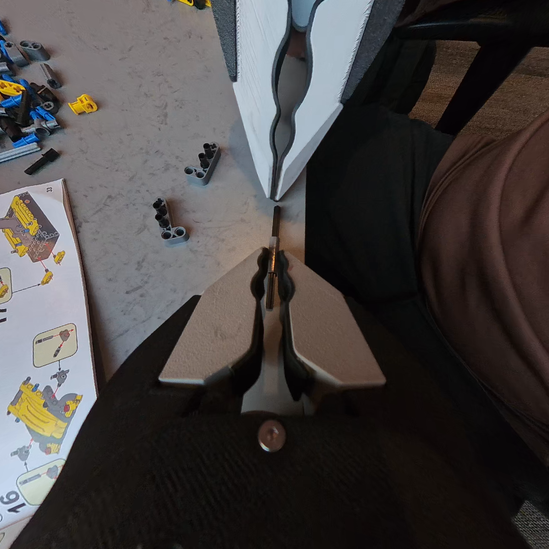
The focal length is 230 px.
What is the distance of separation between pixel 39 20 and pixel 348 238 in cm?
34.1

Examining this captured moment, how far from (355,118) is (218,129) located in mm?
207

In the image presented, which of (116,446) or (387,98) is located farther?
(387,98)

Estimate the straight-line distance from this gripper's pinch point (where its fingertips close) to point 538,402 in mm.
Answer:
253

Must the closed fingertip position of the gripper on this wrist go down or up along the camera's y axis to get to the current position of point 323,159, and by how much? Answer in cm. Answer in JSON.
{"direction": "up", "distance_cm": 12.7}

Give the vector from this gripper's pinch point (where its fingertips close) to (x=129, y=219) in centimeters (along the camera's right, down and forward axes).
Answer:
(-9.6, -2.2, 0.1)

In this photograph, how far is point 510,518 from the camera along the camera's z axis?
226 mm

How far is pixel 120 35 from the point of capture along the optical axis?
19.0 cm

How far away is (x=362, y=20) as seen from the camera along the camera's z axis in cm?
10.6

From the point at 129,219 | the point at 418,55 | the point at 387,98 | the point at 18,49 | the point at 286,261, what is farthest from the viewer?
the point at 387,98

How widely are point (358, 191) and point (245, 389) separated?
0.268 metres

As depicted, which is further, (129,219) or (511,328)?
(511,328)

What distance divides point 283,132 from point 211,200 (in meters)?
0.080

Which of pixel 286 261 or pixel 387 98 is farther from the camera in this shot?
pixel 387 98

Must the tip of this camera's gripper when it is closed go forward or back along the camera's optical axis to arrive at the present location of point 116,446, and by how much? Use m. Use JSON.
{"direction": "back", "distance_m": 0.101}

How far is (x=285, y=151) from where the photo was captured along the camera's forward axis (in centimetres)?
14.3

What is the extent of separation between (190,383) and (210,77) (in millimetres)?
227

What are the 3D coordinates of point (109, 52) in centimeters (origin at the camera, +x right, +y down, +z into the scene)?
(-13.3, -17.8, 18.5)

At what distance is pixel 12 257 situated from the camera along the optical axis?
0.460 feet

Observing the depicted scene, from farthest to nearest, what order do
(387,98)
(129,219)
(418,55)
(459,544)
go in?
(387,98) → (418,55) → (129,219) → (459,544)

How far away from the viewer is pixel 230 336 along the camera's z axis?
0.253ft

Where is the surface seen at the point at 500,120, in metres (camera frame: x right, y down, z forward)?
(1.065, -0.727, 1.085)

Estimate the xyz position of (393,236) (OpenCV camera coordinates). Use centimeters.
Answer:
(14.0, -4.4, 27.0)

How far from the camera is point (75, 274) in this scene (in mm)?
140

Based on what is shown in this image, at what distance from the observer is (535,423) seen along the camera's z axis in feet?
0.705

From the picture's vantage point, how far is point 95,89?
0.575 ft

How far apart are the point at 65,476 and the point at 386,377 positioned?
3.07 inches
